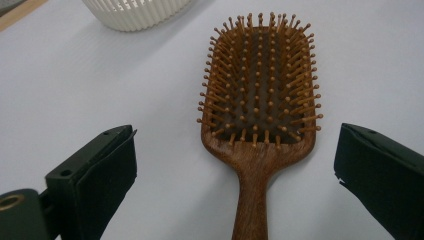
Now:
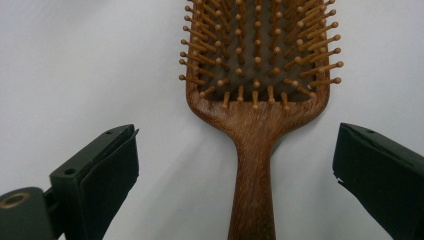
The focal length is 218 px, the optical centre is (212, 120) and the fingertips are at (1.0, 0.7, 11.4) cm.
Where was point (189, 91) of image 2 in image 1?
[203, 131]
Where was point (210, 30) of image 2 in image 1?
[222, 86]
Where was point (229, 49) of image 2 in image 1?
[236, 101]
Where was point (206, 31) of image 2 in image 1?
[219, 87]
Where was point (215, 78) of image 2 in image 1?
[224, 122]
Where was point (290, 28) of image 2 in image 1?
[282, 88]
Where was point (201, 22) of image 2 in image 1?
[216, 80]
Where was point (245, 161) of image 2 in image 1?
[246, 190]
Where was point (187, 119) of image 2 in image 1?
[200, 154]
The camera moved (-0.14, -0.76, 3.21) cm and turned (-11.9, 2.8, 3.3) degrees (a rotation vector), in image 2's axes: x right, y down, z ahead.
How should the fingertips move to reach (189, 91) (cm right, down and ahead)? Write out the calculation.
Match in image 1: (203, 131)
Lens distortion: small
Without the rotation = (203, 131) rotated by (11.9, -2.8, -3.3) degrees = (191, 86)
Parallax in y = 86 - 91 = -5 px, too small to triangulate
Estimated depth ~ 12.6 cm
Right of the camera = (x - centre x) * depth / focal length = (189 - 212) * 12.6 / 218 = -1.3 cm
Down from the camera = (y - centre y) * depth / focal length = (91 - 120) * 12.6 / 218 = -1.7 cm
From the fingertips = (right, down, depth) - fingertips = (-1.3, -1.7, 12.6) - (1.0, 0.7, 11.4) = (-2.3, -2.4, 1.2) cm
Between the fingers? no
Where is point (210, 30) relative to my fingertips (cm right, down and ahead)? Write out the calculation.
Match in image 1: (222, 86)
Lens distortion: small
Without the rotation = (222, 86) rotated by (11.9, -2.8, -3.3) degrees = (208, 37)
Parallax in y = 37 - 30 = 7 px, too small to triangulate
Estimated depth ~ 11.5 cm
Right of the camera = (x - centre x) * depth / focal length = (210 - 212) * 11.5 / 218 = -0.1 cm
Down from the camera = (y - centre y) * depth / focal length = (30 - 120) * 11.5 / 218 = -4.7 cm
From the fingertips = (right, down, depth) - fingertips = (-0.1, -4.7, 11.5) - (1.0, 0.7, 11.4) = (-1.1, -5.4, 0.1) cm
Between the fingers? no
